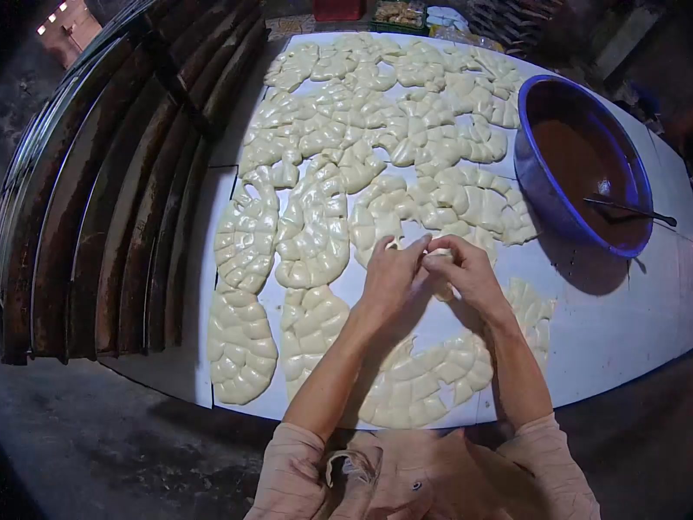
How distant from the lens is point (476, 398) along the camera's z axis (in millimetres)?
392

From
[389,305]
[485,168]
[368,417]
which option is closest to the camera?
[389,305]

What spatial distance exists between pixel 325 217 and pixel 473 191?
0.284m

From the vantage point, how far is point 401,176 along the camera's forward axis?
0.469 meters

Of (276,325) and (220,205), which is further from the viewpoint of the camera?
(220,205)

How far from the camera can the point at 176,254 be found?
432mm

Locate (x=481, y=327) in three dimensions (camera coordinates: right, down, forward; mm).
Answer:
(229, 117, 403)

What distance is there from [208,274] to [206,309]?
66 mm

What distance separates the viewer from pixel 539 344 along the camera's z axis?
1.290 ft

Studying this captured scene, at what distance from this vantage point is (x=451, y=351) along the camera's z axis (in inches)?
15.81

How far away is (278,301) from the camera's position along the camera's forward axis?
444 millimetres

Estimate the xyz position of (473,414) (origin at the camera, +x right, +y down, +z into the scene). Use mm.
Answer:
(225, 281, 382)

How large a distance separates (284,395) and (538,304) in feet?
1.641

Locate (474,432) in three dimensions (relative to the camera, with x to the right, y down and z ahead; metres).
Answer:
(0.231, 0.324, 0.376)

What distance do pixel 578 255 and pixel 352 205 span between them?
20.18 inches

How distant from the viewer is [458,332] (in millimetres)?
405

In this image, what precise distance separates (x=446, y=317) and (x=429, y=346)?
0.186 feet

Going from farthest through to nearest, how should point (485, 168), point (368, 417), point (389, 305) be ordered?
point (485, 168), point (368, 417), point (389, 305)

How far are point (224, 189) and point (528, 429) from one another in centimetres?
68.5

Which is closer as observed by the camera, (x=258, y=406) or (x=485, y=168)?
(x=258, y=406)

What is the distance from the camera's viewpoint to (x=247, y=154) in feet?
1.665

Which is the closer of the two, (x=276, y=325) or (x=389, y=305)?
(x=389, y=305)

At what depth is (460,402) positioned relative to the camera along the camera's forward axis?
1.278 ft
